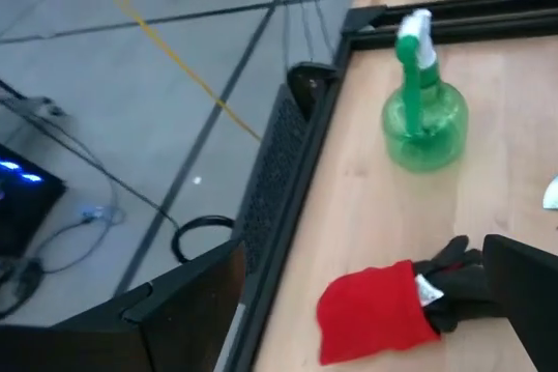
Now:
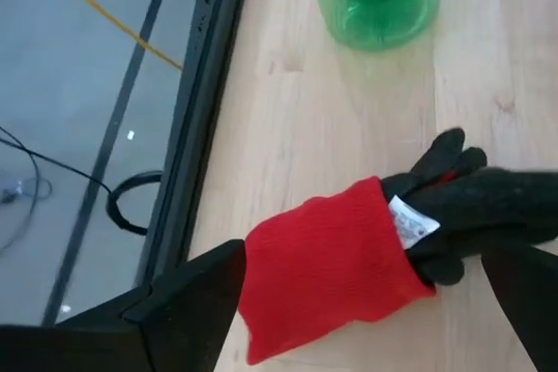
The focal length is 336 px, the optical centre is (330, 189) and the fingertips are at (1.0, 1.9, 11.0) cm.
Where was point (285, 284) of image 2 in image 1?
[349, 317]
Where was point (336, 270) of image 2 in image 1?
[380, 313]
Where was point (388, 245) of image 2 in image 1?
[412, 302]
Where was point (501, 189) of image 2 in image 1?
[480, 279]
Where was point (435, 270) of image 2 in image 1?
[440, 322]
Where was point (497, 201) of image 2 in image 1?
[480, 285]
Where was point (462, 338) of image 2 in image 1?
[455, 369]
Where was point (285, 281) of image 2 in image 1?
[350, 315]
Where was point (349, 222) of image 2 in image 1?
[390, 285]
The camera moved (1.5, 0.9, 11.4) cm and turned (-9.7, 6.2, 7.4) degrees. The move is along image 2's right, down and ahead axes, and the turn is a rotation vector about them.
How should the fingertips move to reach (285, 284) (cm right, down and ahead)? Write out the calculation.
Match in image 1: (349, 317)
Lens distortion: small
Corrected for the turn = (349, 317) rotated by (9.7, -6.2, -7.4) degrees = (325, 254)
Parallax in x = 325 - 285 = 40 px
Pixels from centre = 325 - 330 = -5 px
Depth = (focal length * move right - pixels from centre * move ahead) / parallax = (336 * 1.5 - (-5) * 11.4) / 40 = (504 - (-57)) / 40 = 561 / 40 = 14.0 cm
Right of the camera = (x - centre x) * depth / focal length = (285 - 330) * 14.0 / 336 = -1.9 cm
Down from the camera = (y - centre y) * depth / focal length = (284 - 189) * 14.0 / 336 = 4.0 cm
Offset = (right, down, depth) - fingertips = (-1.9, 4.0, 14.0) - (1.0, 1.9, 11.0) = (-2.9, 2.1, 3.0) cm
Would the fingertips close on that exact spot? no
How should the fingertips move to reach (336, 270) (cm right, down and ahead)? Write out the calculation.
Match in image 1: (380, 313)
Lens distortion: small
Corrected for the turn = (380, 313) rotated by (9.7, -6.2, -7.4) degrees = (353, 246)
Parallax in y = 246 - 270 = -24 px
Pixels from centre = 246 - 189 = 57 px
Depth = (focal length * move down - pixels from centre * move ahead) / parallax = (336 * 0.9 - 57 * 11.4) / (-24) = (302.4 - 649.8) / (-24) = -347.4 / (-24) = 14.5 cm
Right of the camera = (x - centre x) * depth / focal length = (336 - 330) * 14.5 / 336 = 0.3 cm
Down from the camera = (y - centre y) * depth / focal length = (270 - 189) * 14.5 / 336 = 3.5 cm
Offset = (right, down, depth) - fingertips = (0.3, 3.5, 14.5) - (1.0, 1.9, 11.0) = (-0.7, 1.6, 3.5) cm
Would the fingertips close on that exact spot? no
